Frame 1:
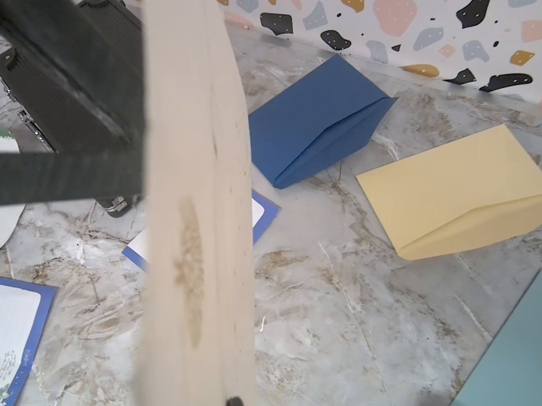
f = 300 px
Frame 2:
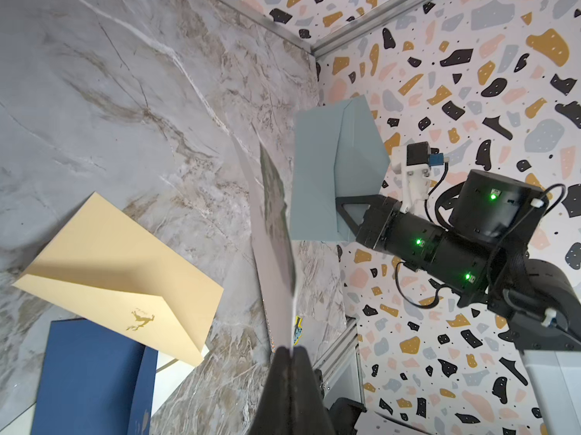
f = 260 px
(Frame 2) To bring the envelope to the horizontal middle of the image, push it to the right.
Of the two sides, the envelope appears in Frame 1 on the right.
